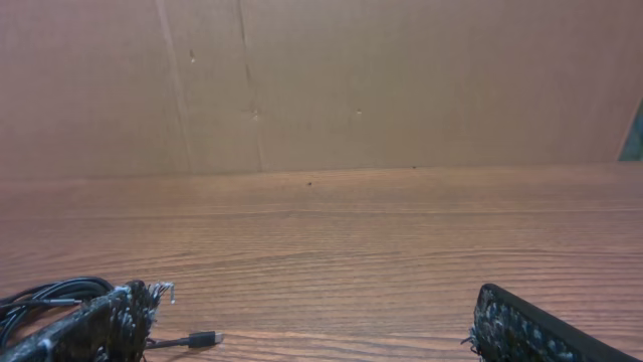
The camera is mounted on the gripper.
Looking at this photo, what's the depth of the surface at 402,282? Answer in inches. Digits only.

13.8

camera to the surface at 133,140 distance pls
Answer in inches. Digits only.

25.4

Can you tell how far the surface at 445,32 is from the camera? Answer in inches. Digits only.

20.6

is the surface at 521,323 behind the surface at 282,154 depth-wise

no

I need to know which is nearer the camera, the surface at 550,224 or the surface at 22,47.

surface at 550,224

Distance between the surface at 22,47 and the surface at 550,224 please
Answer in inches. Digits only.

35.9

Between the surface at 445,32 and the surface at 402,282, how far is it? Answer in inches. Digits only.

15.9

